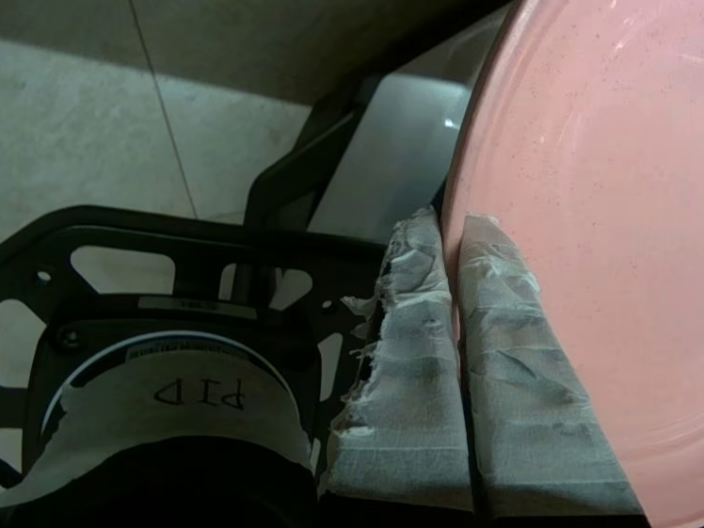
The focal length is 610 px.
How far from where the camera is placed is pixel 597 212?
0.577 feet

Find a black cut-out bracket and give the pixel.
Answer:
[20,264]

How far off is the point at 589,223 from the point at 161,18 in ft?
1.880

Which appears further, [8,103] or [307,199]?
[8,103]

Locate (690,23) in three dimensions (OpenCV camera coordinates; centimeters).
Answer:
(9.2, -6.5, 15.9)

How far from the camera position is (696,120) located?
17.4cm

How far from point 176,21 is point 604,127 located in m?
0.567

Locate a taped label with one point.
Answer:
[200, 395]

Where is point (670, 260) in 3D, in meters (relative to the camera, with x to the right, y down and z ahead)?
(0.103, -0.001, 0.190)

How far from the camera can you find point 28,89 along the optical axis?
638 millimetres

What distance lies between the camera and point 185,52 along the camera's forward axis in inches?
25.49

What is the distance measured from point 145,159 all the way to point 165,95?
0.074m

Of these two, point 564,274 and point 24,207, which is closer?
point 564,274

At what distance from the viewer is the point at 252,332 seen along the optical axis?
0.776 ft

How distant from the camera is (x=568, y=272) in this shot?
0.585ft

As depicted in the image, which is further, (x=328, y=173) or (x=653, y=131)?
(x=328, y=173)

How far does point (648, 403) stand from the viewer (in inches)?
7.71

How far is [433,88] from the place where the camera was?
46.2 centimetres

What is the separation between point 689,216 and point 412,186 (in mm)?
312
